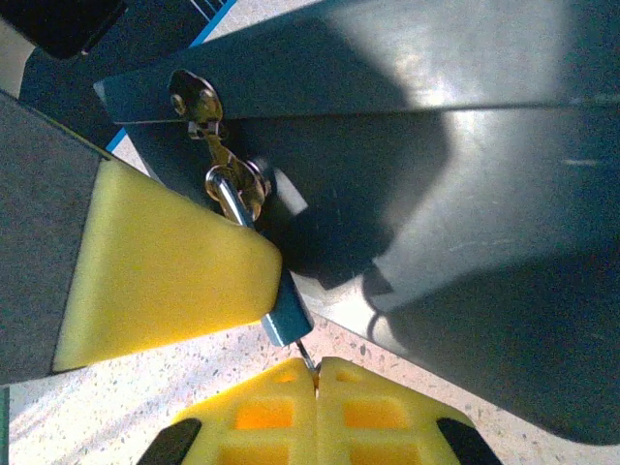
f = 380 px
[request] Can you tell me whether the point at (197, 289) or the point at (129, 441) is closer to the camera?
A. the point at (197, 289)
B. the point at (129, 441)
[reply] A.
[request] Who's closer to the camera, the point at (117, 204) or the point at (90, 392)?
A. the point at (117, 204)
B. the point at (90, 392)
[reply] A.
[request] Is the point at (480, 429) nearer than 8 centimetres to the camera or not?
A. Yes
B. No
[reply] B.
